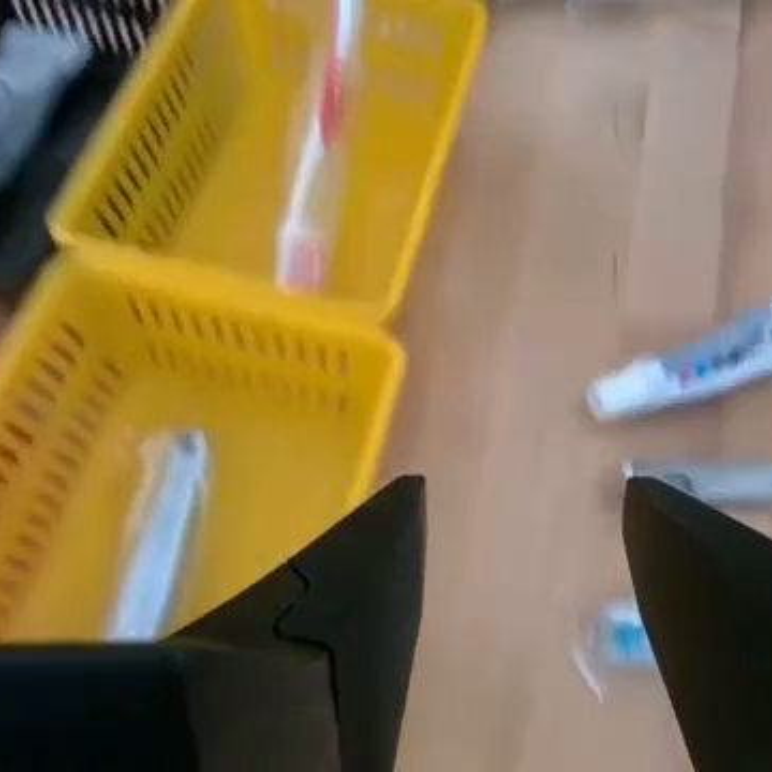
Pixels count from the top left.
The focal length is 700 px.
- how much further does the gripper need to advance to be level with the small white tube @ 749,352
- Roughly 16.7 centimetres.
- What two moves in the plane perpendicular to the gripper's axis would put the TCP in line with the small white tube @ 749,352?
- Right by 10.1 centimetres, down by 2.3 centimetres.
